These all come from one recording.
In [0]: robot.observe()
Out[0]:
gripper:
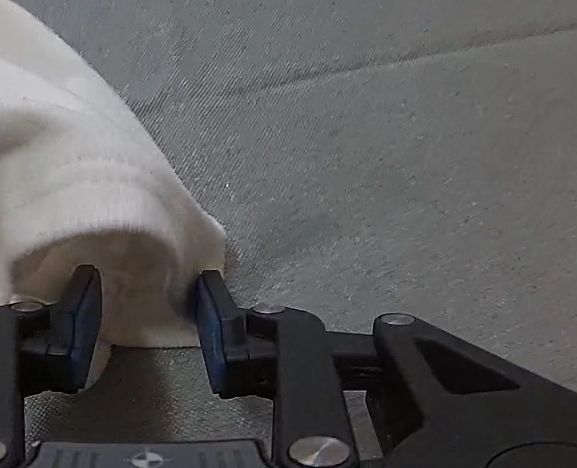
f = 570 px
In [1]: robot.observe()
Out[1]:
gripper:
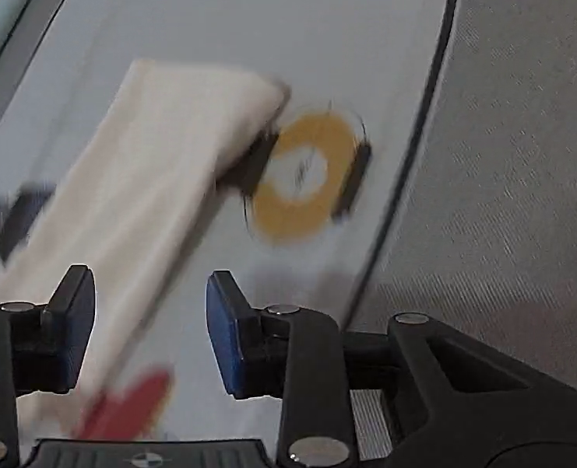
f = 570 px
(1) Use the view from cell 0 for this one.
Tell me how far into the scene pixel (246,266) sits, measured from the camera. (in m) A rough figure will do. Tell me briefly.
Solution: 0.19 m, roughly.
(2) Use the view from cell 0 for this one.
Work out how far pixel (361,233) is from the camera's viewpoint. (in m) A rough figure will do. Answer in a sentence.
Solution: It's 0.20 m away.
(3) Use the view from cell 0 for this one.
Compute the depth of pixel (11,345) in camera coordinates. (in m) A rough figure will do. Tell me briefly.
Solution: Looks like 0.08 m.
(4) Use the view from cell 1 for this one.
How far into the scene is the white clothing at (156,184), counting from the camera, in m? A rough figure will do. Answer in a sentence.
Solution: That's 0.27 m.
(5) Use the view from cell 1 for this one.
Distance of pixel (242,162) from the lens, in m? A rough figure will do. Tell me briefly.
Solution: Estimated at 0.24 m.
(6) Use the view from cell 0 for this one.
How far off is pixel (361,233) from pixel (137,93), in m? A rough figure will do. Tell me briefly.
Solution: ~0.10 m
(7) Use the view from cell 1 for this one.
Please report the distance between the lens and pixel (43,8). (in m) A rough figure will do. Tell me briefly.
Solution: 0.41 m, roughly.
